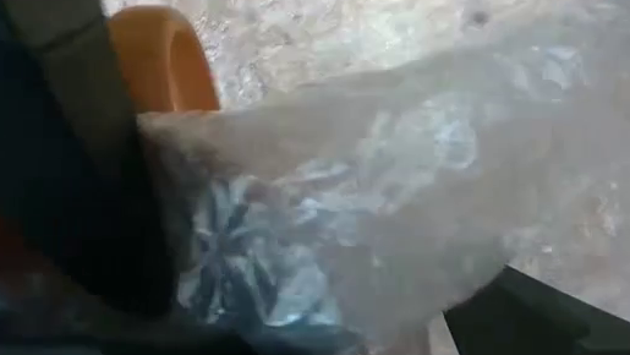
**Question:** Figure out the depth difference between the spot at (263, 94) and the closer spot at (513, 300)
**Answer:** 8.6 centimeters

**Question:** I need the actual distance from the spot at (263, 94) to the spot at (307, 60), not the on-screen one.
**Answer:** 2.2 centimeters

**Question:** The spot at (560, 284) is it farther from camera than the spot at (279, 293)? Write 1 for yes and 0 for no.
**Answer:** 1

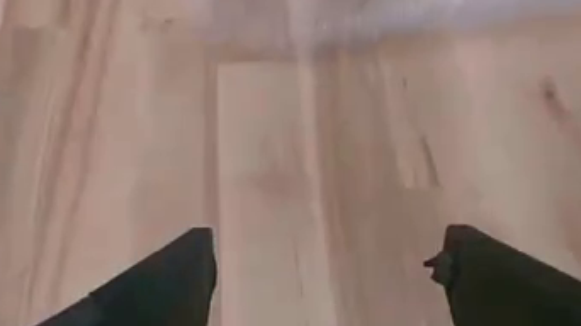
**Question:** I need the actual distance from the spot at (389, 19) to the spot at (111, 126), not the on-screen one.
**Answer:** 16.4 centimeters

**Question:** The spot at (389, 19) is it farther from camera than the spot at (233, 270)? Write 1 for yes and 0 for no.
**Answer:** 1

